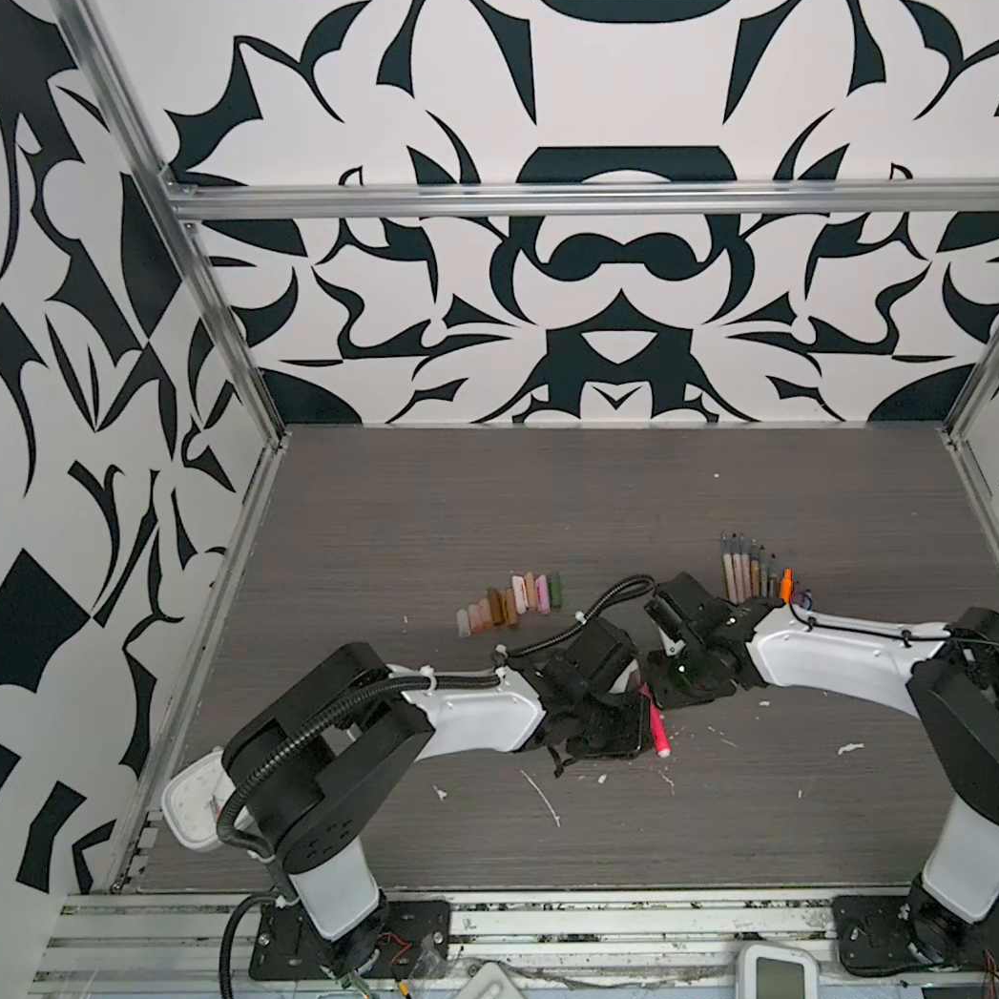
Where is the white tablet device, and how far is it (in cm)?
(779, 988), 68.8 cm
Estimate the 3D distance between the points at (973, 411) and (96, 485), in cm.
128.6
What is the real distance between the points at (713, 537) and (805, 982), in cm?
56.6
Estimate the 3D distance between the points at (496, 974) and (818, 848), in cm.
37.0
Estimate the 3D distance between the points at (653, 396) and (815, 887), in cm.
75.9
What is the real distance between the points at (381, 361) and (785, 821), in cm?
88.4
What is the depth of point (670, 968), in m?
0.742
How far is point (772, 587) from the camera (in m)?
1.021
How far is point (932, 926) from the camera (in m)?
0.655
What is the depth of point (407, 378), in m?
1.195
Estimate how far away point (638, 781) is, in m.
0.863
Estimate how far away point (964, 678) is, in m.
0.489
